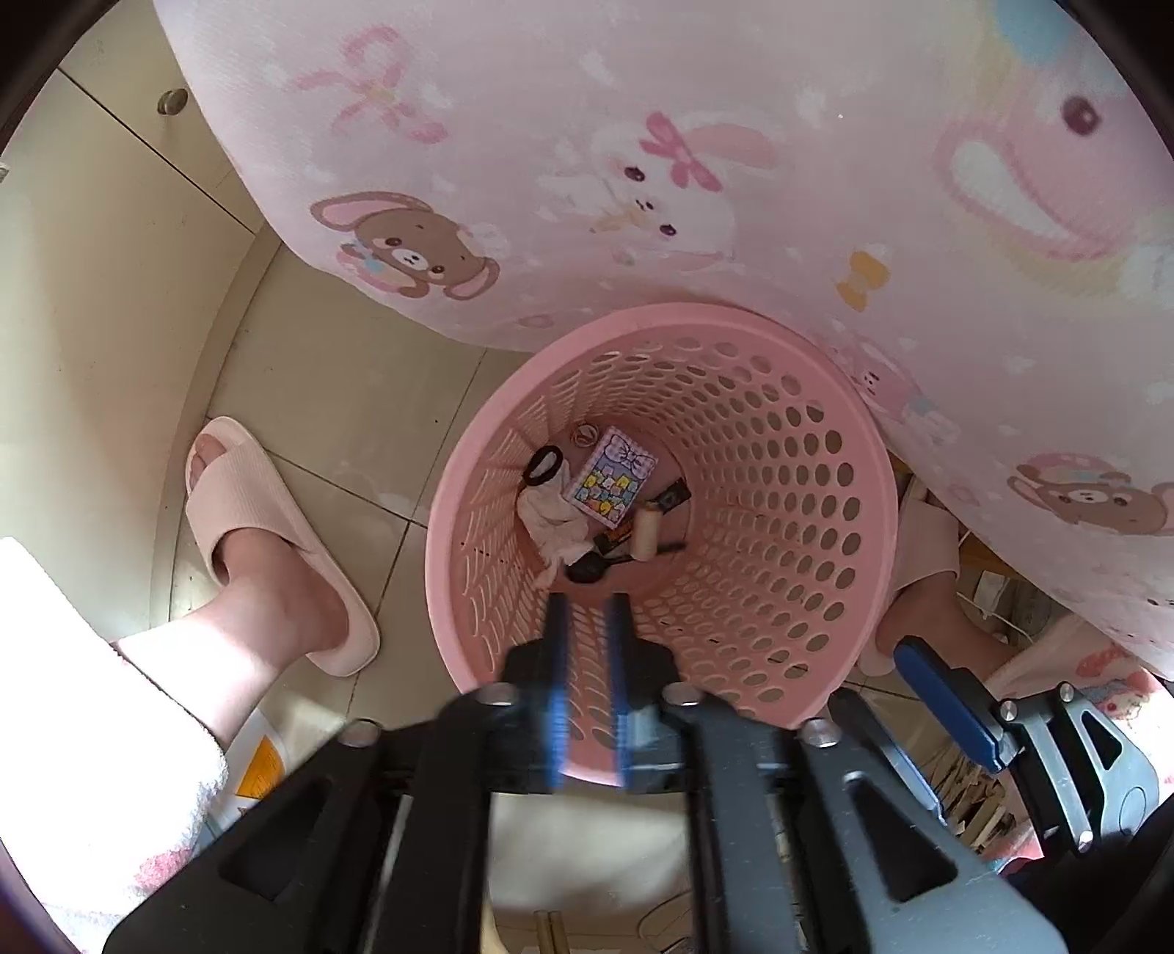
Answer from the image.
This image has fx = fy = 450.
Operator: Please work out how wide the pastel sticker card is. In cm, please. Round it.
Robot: 5 cm
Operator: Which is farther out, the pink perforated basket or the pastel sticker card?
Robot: The pastel sticker card
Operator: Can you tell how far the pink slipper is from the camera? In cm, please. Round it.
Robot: 29 cm
